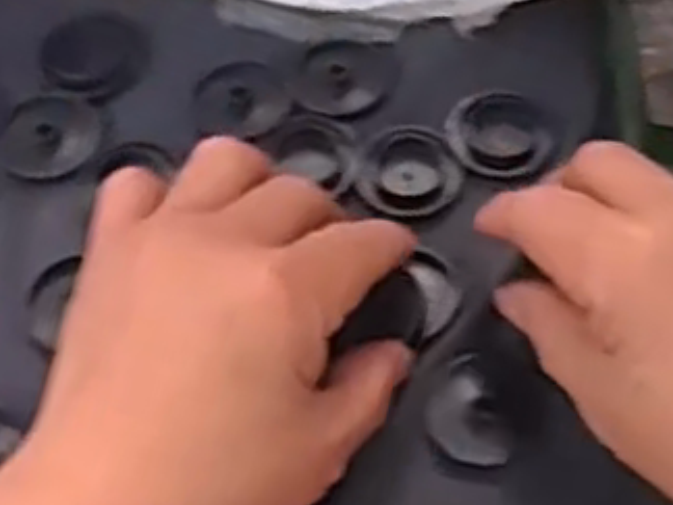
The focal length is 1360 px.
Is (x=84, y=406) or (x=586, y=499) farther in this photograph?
(x=586, y=499)

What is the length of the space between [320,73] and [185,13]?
0.05 m

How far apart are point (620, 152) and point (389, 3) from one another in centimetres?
13.2

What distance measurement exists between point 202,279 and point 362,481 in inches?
3.20

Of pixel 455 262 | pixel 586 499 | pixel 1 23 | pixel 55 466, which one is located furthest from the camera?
pixel 1 23

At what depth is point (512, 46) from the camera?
470 millimetres

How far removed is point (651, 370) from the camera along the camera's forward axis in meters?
0.33

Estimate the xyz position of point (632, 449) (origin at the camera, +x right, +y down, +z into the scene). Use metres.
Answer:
(0.074, 0.050, 0.340)

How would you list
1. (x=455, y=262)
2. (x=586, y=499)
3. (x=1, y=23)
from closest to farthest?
(x=586, y=499), (x=455, y=262), (x=1, y=23)

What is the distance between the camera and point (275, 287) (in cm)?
34.5

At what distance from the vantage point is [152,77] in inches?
18.58

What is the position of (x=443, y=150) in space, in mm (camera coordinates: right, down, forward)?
(36, -34, 451)

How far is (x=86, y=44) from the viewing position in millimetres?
477

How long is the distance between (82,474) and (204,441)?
0.03m

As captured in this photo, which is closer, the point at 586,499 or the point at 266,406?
the point at 266,406

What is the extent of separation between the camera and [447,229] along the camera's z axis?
439 mm

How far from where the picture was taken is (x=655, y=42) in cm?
43.6

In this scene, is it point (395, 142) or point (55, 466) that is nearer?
point (55, 466)

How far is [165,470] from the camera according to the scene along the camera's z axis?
1.094ft

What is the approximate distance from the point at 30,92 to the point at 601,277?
0.754 feet

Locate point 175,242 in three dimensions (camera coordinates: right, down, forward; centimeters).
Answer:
(-4.2, -0.3, 36.2)

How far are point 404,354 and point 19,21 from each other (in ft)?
0.62

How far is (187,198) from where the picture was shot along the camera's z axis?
381 mm
